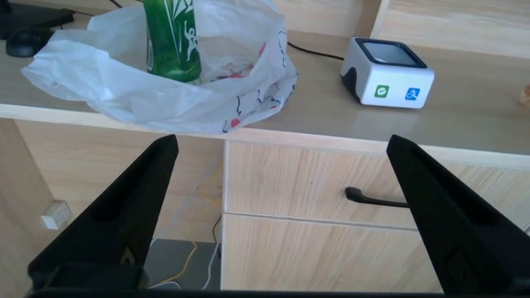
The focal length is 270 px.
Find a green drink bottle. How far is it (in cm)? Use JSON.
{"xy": [174, 59], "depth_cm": 32.7}
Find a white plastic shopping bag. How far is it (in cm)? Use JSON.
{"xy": [87, 67], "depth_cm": 18.7}
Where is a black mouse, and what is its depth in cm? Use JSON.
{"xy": [28, 40], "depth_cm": 39.2}
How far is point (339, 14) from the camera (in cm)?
66.7
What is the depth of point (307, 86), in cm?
39.8
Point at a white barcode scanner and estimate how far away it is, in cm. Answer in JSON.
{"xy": [387, 75], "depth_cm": 35.3}
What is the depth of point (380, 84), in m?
0.36
